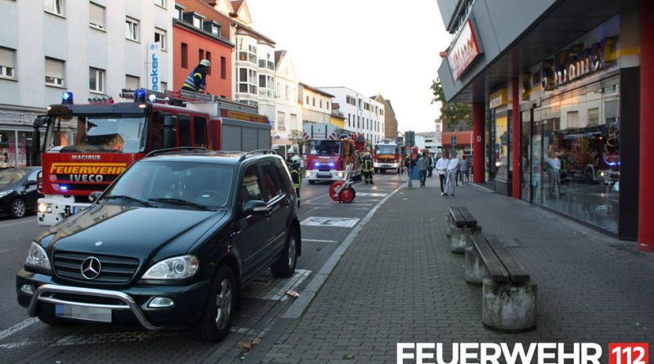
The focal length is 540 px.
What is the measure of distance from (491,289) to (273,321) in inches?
87.3

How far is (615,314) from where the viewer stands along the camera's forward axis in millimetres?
5379

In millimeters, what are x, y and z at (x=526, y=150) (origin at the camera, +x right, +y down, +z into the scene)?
(5940, -948, 15953)

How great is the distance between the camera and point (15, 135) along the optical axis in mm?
22641

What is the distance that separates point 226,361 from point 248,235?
1495mm

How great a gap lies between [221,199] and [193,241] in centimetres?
105

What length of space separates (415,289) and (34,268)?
417 cm

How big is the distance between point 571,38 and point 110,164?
9.17 m

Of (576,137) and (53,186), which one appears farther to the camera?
(576,137)

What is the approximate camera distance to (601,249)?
8516mm

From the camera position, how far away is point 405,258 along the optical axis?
8531 millimetres

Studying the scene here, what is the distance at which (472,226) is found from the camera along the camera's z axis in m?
8.68

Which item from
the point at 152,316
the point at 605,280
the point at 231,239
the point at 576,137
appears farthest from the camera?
the point at 576,137

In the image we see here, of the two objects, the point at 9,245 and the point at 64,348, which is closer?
the point at 64,348

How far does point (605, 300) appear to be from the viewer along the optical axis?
5.81m

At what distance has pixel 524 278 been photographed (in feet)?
16.0

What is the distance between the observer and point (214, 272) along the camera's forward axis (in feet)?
15.6

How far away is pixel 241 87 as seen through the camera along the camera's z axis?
5084 cm

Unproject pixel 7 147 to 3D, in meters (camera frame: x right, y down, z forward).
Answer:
(-13.46, -1.45, 22.64)

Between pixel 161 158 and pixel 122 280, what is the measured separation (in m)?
2.26

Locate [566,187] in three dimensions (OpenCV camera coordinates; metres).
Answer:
(5.43, 0.13, 12.15)

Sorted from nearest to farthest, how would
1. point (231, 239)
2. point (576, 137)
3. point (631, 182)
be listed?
point (231, 239) → point (631, 182) → point (576, 137)

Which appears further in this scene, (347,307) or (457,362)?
(347,307)
